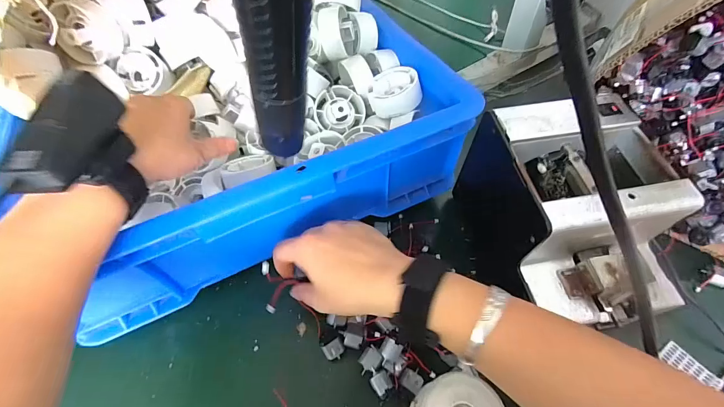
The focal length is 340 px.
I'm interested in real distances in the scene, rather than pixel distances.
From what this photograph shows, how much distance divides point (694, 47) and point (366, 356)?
0.473 metres

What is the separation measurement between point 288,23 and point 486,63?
45.4 centimetres

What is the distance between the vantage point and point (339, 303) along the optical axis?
245 mm

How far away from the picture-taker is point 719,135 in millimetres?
395

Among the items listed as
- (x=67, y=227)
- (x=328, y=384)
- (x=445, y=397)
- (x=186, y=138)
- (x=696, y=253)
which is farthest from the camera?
(x=696, y=253)

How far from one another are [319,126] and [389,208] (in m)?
0.116

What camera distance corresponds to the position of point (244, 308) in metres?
0.346

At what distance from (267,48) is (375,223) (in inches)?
9.80

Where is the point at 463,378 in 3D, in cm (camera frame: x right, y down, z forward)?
(7.8, 13.4, 25.6)

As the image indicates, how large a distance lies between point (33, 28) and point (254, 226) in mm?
273

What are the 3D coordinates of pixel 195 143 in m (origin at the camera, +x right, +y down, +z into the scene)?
(-0.142, -0.051, 0.285)

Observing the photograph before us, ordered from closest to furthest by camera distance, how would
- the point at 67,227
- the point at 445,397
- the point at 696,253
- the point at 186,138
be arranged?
the point at 67,227, the point at 445,397, the point at 186,138, the point at 696,253

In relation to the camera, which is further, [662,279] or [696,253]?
[696,253]

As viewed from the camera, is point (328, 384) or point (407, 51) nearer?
point (328, 384)

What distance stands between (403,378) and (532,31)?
0.509 metres

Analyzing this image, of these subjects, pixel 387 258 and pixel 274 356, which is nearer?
pixel 387 258

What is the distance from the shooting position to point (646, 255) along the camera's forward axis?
29.2 cm

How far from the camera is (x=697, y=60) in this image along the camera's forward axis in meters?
0.376

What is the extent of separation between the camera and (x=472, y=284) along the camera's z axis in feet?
0.729

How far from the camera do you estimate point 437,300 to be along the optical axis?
0.708ft

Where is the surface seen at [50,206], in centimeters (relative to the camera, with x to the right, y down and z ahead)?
(-17.9, 0.2, 19.2)

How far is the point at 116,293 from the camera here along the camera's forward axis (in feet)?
0.973
